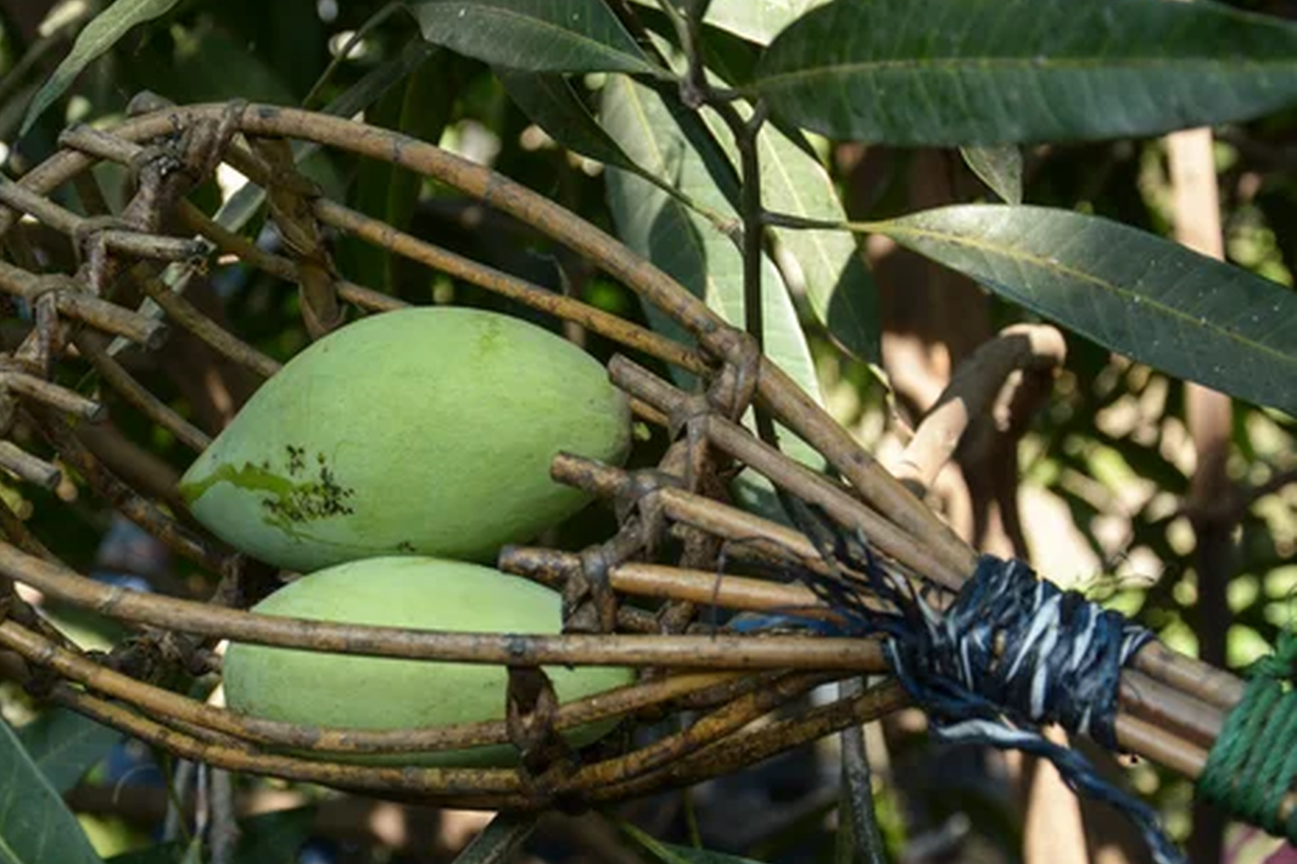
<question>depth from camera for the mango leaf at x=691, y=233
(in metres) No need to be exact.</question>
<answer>The depth is 0.95 m.</answer>
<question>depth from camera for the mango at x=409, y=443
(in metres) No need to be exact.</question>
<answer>The depth is 0.81 m.</answer>
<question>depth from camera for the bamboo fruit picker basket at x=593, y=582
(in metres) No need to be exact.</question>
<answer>The depth is 0.75 m.</answer>
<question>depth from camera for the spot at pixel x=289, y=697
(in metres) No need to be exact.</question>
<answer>The depth is 0.78 m.</answer>
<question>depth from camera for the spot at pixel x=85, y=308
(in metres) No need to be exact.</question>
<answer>The depth is 0.83 m.</answer>
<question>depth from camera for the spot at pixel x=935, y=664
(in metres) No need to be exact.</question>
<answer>The depth is 0.70 m.</answer>
